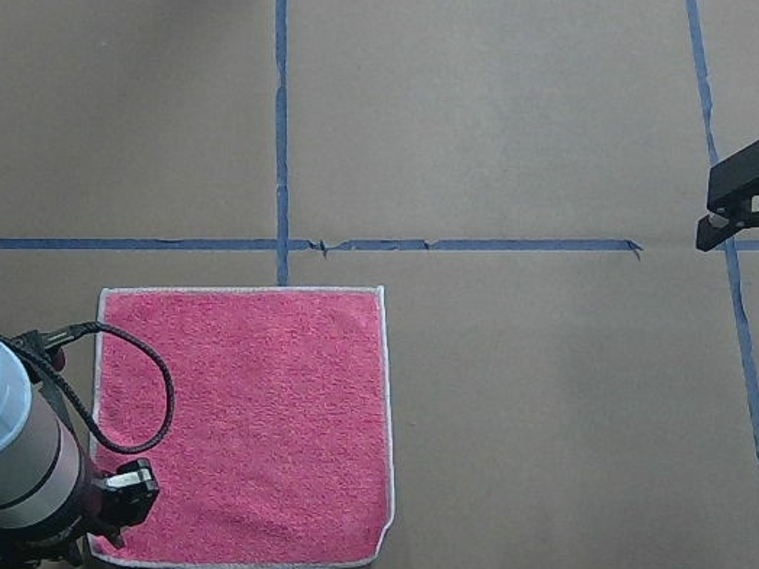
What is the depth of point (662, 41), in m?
0.980
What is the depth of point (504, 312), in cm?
87.7
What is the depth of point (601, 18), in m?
0.983
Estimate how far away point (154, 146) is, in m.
0.932
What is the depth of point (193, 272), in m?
0.888
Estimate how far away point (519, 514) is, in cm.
81.5
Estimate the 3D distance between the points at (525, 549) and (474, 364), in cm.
16.0
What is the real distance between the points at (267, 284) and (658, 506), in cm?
37.3
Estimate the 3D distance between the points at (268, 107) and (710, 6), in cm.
44.5
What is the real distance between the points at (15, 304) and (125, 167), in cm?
16.3
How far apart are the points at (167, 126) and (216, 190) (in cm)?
8.2
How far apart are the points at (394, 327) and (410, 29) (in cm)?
31.4
